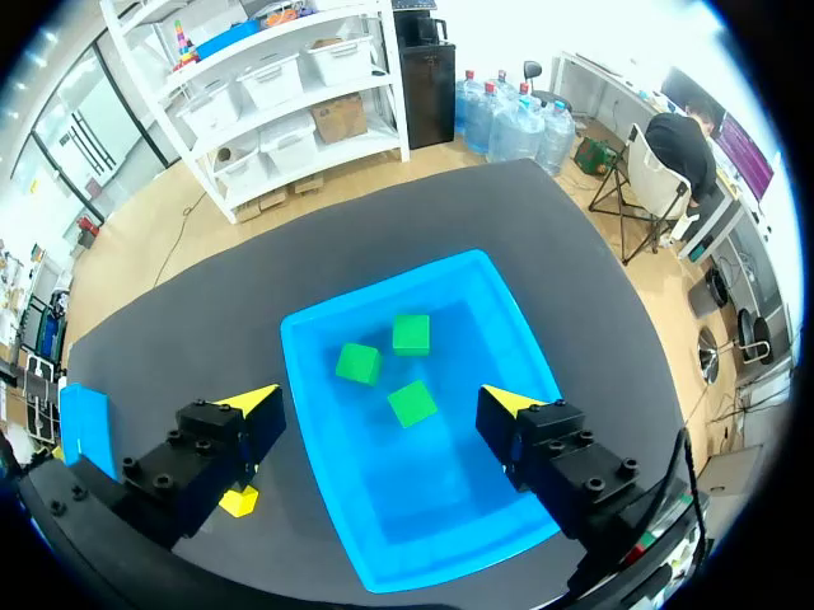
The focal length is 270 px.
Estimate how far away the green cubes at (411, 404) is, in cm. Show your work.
Actual size ~ 3.1 cm
Edges: (394, 414), (430, 394)
Size in pixels = sqrt((430 - 394)**2 + (414 - 394)**2) = 41 px
Depth = focal length * actual size / size in pixels = 270 * 3.1 / 41 = 20.4 cm
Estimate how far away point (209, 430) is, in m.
0.063
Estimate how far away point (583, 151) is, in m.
1.265
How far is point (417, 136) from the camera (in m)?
1.399
